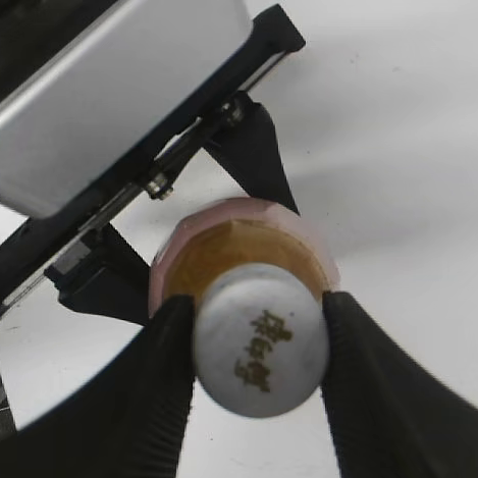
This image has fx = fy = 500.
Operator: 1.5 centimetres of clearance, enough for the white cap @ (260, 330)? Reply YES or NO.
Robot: NO.
